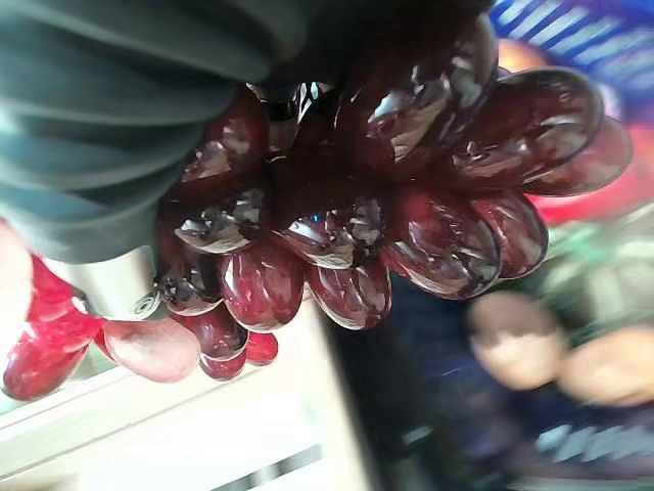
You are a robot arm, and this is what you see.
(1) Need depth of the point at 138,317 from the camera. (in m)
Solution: 0.084
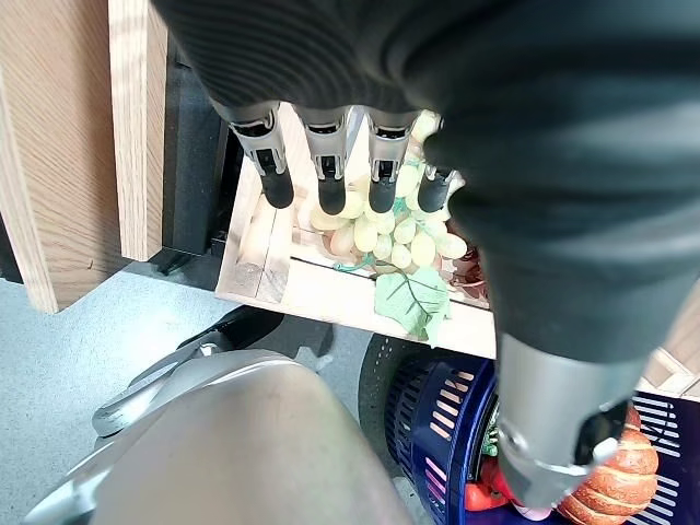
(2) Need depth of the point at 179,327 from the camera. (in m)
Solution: 0.580
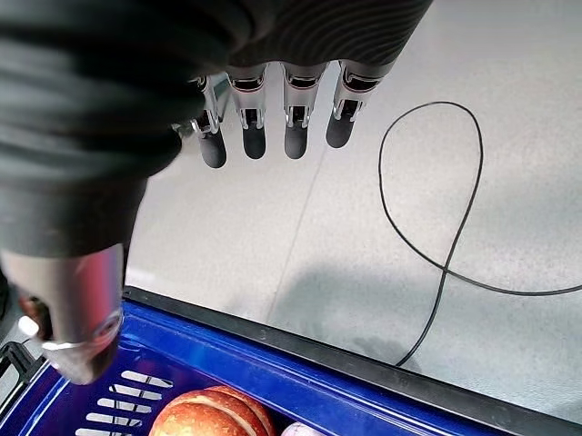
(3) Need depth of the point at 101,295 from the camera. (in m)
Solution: 0.066
